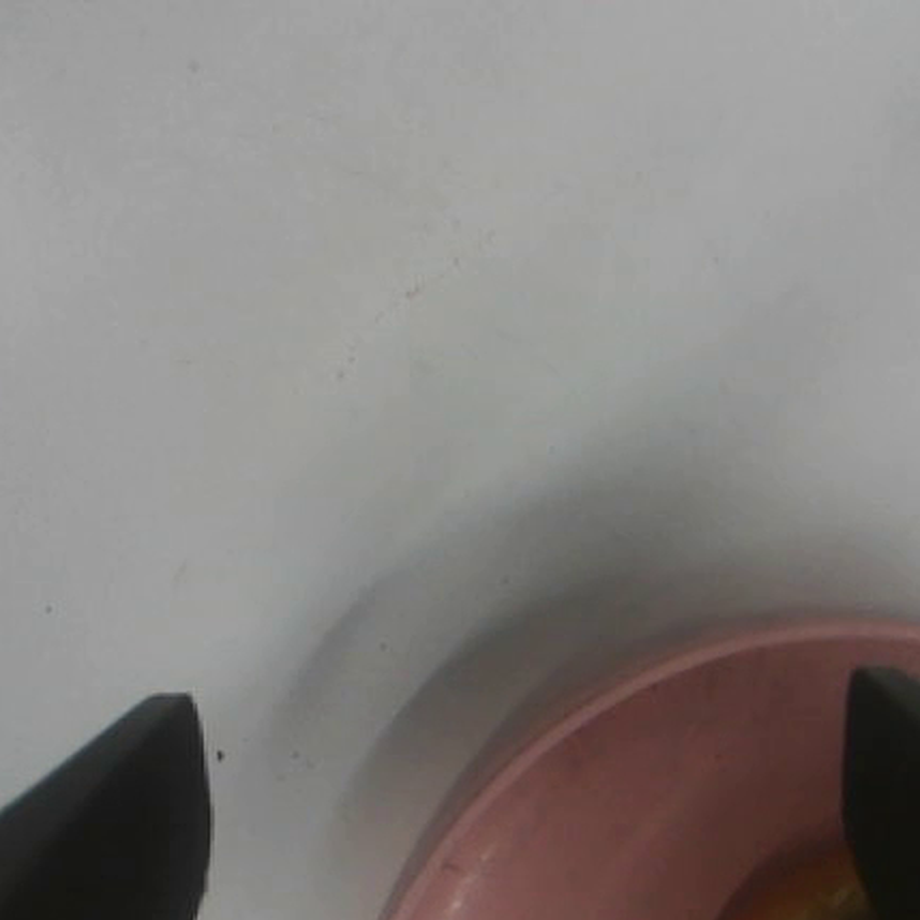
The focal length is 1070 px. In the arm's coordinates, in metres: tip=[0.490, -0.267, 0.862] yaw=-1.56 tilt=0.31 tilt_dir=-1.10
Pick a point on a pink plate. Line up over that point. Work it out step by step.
Pink plate: pixel (562, 899)
Spot straight below the gripper: (354, 508)
Error right in the picture ≈ 0.041 m
Error up in the picture ≈ -0.088 m
Picture right, in the arm's axes = (cos(yaw), sin(yaw)) = (cos(-1.56), sin(-1.56)) = (0.011, -1.000)
Picture up, in the arm's axes = (-sin(yaw), cos(yaw)) = (1.000, 0.011)
Move = error right × picture right + error up × picture up = 0.041 × (0.011, -1.000) + (-0.088) × (1.000, 0.011) = (-0.088, -0.042) m
Goal = tip + move = (0.490, -0.267) + (-0.088, -0.042) = (0.402, -0.309) m
Length of the move = √((-0.088)² + (-0.042)²) = 0.098 m
Lined up already (within 0.02 m)? 0.098 ≥ 0.02, so no
